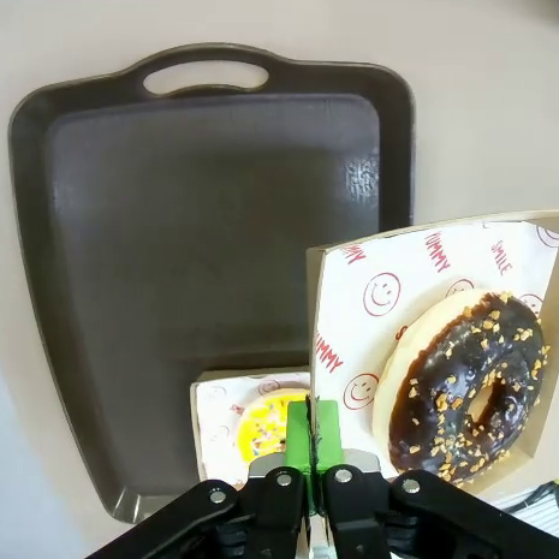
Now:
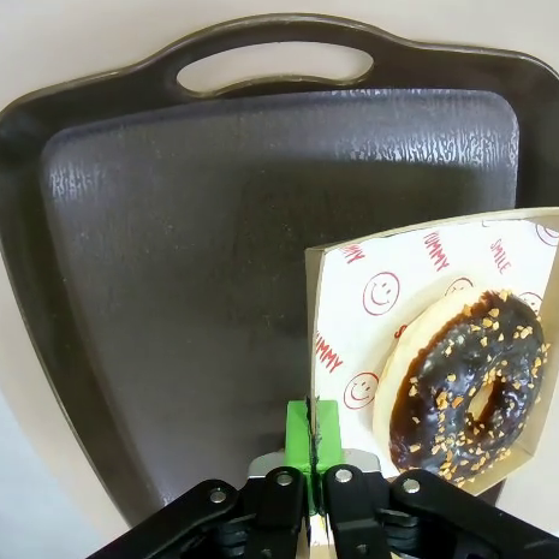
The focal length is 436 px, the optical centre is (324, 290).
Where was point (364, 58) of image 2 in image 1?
[263, 72]
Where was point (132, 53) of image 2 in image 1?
[116, 66]
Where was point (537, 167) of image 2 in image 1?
[394, 147]
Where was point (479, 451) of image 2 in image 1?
moved
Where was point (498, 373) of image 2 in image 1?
moved
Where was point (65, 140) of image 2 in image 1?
[65, 121]
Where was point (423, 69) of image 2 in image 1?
[304, 79]
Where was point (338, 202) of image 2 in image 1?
[246, 171]
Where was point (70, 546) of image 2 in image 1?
[24, 487]
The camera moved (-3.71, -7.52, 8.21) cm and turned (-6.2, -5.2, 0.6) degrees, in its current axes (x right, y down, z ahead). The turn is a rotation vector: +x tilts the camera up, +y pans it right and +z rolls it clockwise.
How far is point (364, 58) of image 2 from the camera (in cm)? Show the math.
In image 1: (263, 72)
Lens distortion: too large to triangulate
Estimated depth: about 18.4 cm
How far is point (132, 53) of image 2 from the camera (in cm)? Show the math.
In image 1: (116, 66)
Lens distortion: too large to triangulate
Estimated depth: about 17.3 cm
